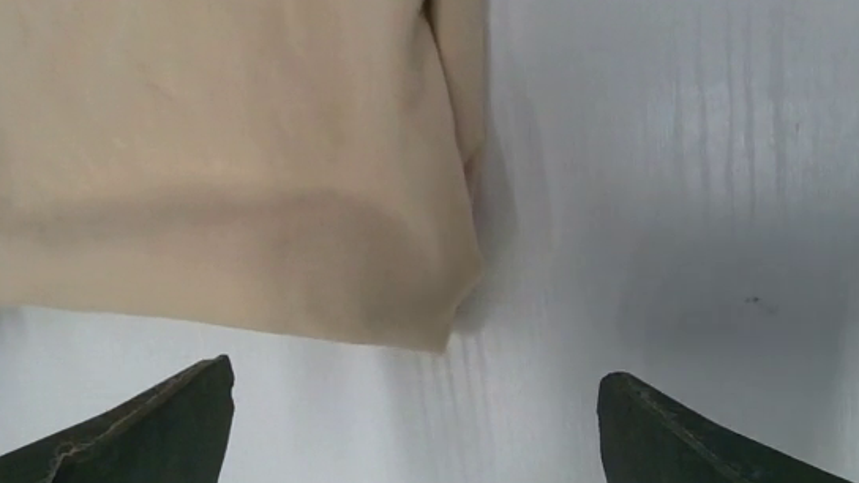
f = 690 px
- Would a move to the left bring the gripper in line with the tan t-shirt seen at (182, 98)?
- yes
- Would the hand remain short of the tan t-shirt following a 7.4 centimetres forward move along its axis?
- yes
